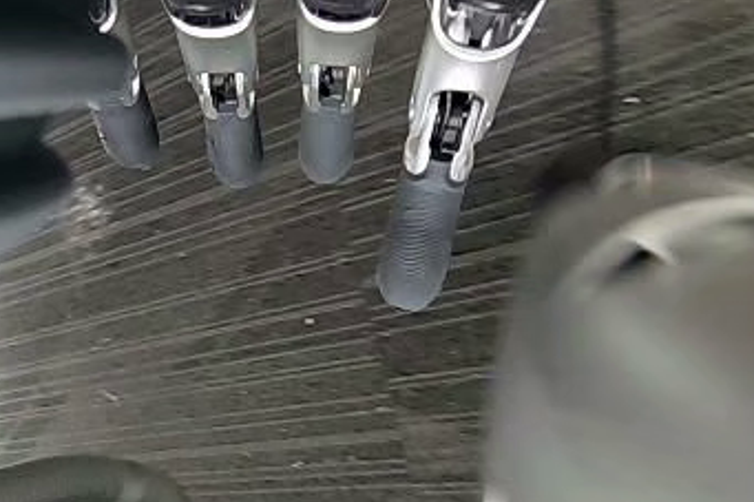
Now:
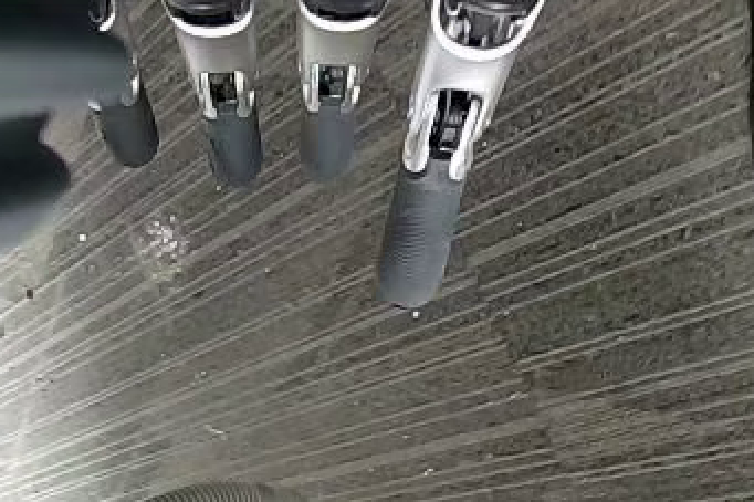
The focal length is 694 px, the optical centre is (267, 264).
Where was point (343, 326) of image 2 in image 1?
[244, 319]
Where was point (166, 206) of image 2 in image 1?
[93, 175]
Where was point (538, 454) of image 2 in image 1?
[392, 463]
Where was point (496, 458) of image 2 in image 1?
[357, 461]
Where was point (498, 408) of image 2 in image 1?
[366, 417]
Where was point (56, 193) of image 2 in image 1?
on the gripper
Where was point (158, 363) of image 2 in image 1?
[64, 323]
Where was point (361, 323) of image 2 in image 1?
[260, 320]
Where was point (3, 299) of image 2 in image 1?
out of view
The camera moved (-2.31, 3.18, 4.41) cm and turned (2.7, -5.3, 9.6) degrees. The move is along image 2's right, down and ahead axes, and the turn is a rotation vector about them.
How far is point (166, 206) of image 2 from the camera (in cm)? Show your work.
Match in image 1: (93, 175)
Lens distortion: small
With the camera's turn undone = (93, 175) rotated by (-2.7, 5.3, -9.6) degrees = (151, 234)
Shift in y = 234 - 206 = 28 px
Pixels from centre = 234 - 264 = -30 px
Depth = (focal length * move down - pixels from centre * move ahead) / shift = (694 * 3.18 - (-30) * 4.41) / 28 = (2206.92 - (-132.3)) / 28 = 2339.22 / 28 = 83.5 cm
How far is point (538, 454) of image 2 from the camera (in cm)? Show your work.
Match in image 1: (392, 463)
Lens distortion: small
With the camera's turn undone = (392, 463) rotated by (-2.7, 5.3, -9.6) degrees = (497, 474)
Shift in x = 497 - 538 = -41 px
Pixels from centre = 497 - 267 = 230 px
Depth = (focal length * move right - pixels from centre * move ahead) / shift = (694 * (-2.31) - 230 * 4.41) / (-41) = (-1603.14 - 1014.3) / (-41) = -2617.44 / (-41) = 63.8 cm
